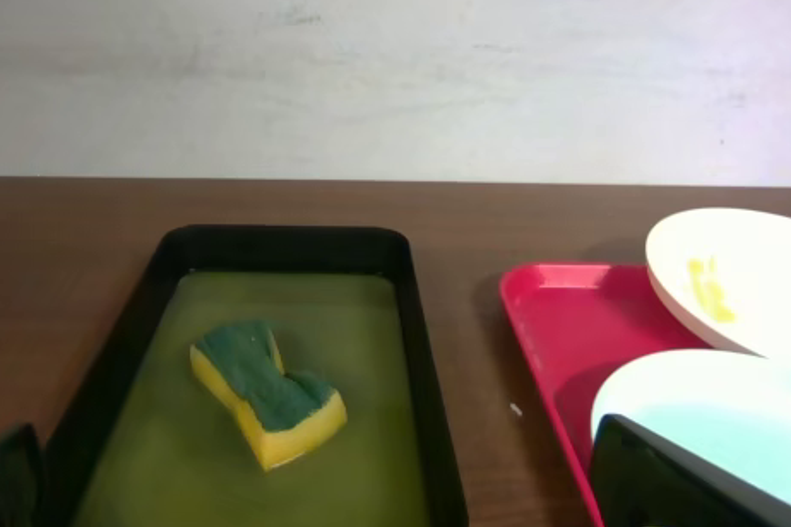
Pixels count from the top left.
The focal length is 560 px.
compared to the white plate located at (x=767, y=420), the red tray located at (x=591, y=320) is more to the left in this shot.
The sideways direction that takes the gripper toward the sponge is left.
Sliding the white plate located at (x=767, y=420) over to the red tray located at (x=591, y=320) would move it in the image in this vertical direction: up.
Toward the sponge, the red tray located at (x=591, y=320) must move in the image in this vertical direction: down.
